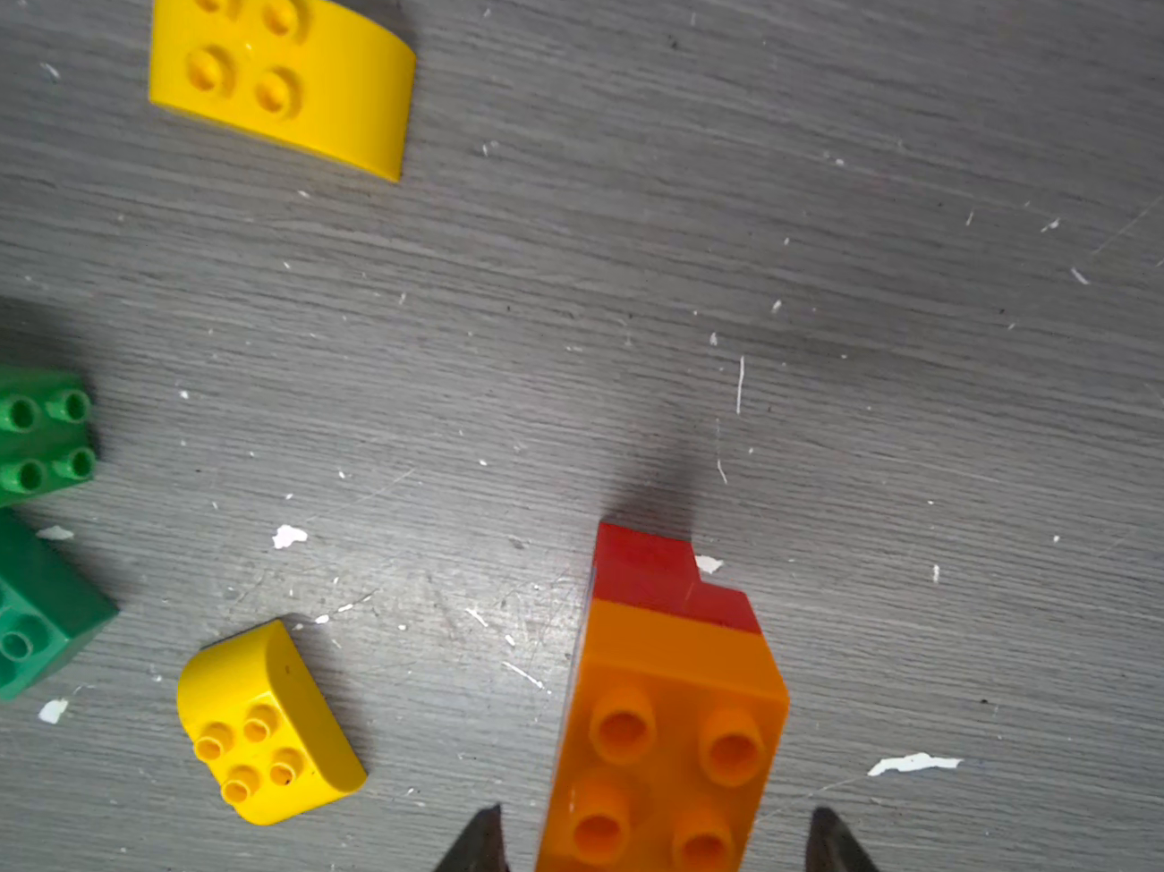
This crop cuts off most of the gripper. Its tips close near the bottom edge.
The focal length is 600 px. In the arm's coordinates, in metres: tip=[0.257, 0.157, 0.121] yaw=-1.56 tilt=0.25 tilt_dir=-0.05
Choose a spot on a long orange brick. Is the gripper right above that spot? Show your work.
Long orange brick: at (655, 816)
Spot straight below the gripper: (669, 836)
Offset right in the picture ≈ -0.003 m
Offset up in the picture ≈ 0.003 m
Picture right, in the arm's axes = (cos(yaw), sin(yaw)) = (cos(-1.56), sin(-1.56)) = (0.011, -1.000)
Picture up, in the arm's axes = (-sin(yaw), cos(yaw)) = (1.000, 0.011)
Move = offset right × picture right + offset up × picture up = -0.003 × (0.011, -1.000) + 0.003 × (1.000, 0.011) = (0.003, 0.003) m
Goal = tip + move = (0.257, 0.157) + (0.003, 0.003) = (0.260, 0.160) m
Distance to move = √(0.003² + 0.003²) = 0.004 m
Lined up (within 0.02 m)? 0.004 < 0.02, so yes
